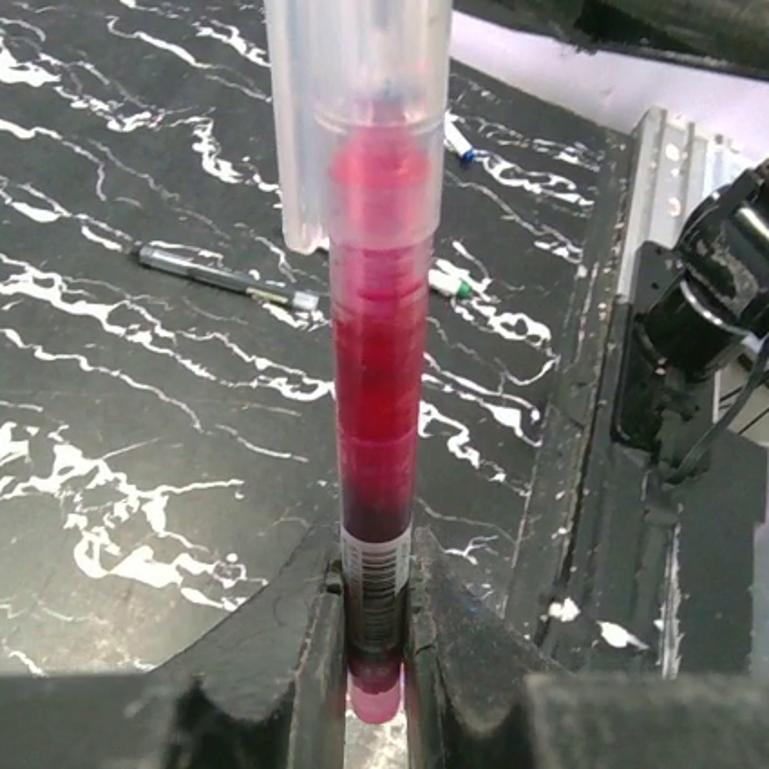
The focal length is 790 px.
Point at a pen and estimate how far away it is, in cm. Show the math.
Position in the image: (149, 257)
Opposite edges: (135, 253), (315, 306)
Apparent span = sqrt((315 - 135)^2 + (306 - 253)^2) = 188 px
Actual span ≈ 11.3 cm
Depth = focal length * actual span / apparent span = 790 * 11.3 / 188 = 47.5 cm
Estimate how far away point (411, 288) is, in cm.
7.5
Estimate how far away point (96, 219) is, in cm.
48.0
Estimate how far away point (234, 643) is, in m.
0.088
